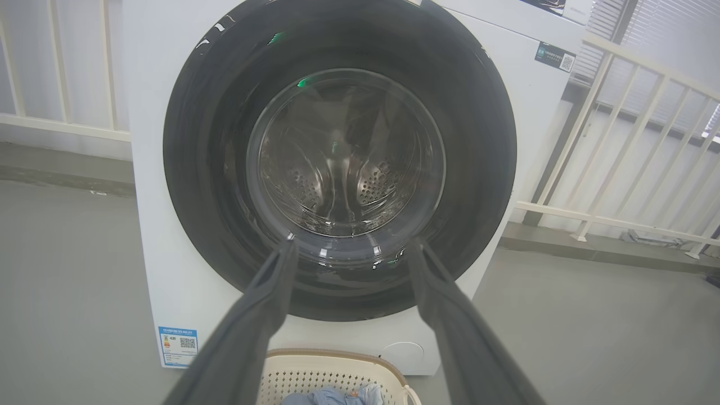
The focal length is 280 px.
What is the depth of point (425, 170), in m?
0.44
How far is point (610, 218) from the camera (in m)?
1.64
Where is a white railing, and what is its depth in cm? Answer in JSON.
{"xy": [619, 169], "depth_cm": 150.3}
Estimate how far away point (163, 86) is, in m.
0.34
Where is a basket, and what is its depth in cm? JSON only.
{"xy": [338, 368], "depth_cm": 52.6}
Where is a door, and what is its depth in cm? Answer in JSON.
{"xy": [478, 146], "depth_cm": 38.7}
